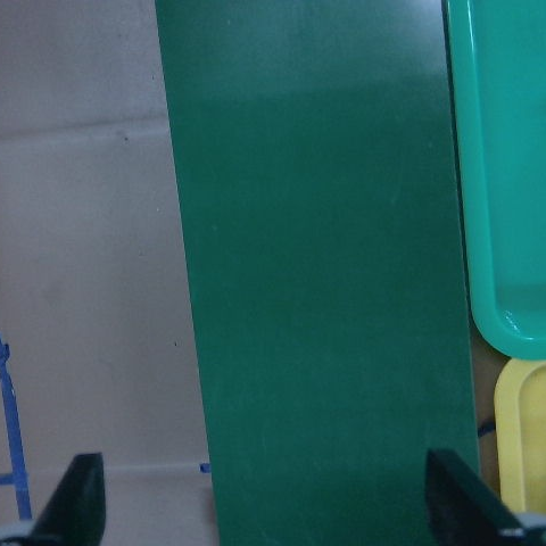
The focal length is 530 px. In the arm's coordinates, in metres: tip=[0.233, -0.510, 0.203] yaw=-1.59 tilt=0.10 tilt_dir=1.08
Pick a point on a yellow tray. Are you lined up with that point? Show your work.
Yellow tray: at (540, 395)
Going straight down, the gripper lands at: (267, 366)
Offset right in the picture ≈ 0.180 m
Offset up in the picture ≈ -0.035 m
Picture right, in the arm's axes = (cos(yaw), sin(yaw)) = (cos(-1.59), sin(-1.59)) = (-0.019, -1.000)
Picture up, in the arm's axes = (-sin(yaw), cos(yaw)) = (1.000, -0.019)
Move = offset right * picture right + offset up * picture up = 0.180 * (-0.019, -1.000) + (-0.035) * (1.000, -0.019) = (-0.038, -0.179) m
Goal = tip + move = (0.233, -0.510) + (-0.038, -0.179) = (0.195, -0.689) m
Distance to move = sqrt((-0.038)^2 + (-0.179)^2) = 0.183 m
Lined up (within 0.02 m)? 0.183 >= 0.02, so no
